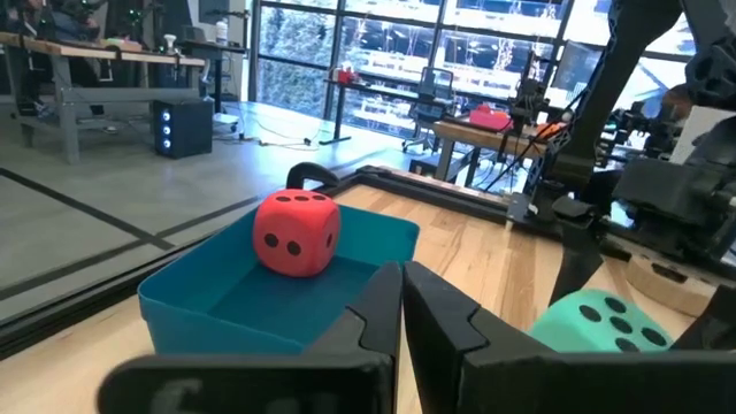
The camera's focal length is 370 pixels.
**in this photo, which way does the turquoise die seen at (591, 322) have to slide to end up at the red die seen at (297, 214): right or left?**
Left.

**Assuming the turquoise die seen at (591, 322) stays put, should the red die seen at (297, 214) be carried down or up in the picture to reach it?**
Down.

**Suppose the gripper extends 200 mm forward. Do the fingertips end up beyond the point level with the turquoise die seen at (591, 322)? Answer yes or no.**
Yes.

